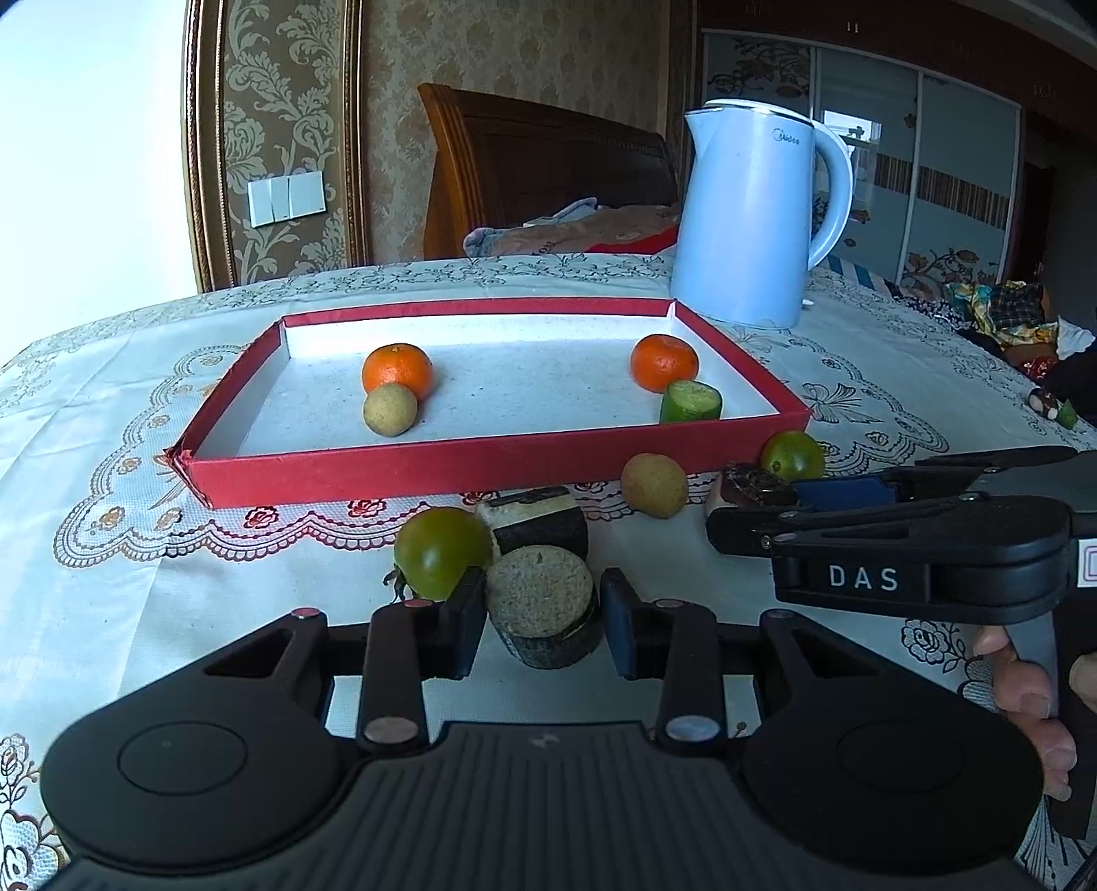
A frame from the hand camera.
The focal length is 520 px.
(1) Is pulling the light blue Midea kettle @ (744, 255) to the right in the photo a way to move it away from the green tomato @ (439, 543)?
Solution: Yes.
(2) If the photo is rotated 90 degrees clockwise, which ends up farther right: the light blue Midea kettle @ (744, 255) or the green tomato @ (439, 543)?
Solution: The light blue Midea kettle.
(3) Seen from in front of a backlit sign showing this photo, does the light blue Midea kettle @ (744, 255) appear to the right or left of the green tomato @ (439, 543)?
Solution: Right.
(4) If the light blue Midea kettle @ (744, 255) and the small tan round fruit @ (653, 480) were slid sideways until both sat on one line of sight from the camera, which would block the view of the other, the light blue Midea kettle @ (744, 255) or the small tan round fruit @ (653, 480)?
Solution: The small tan round fruit.
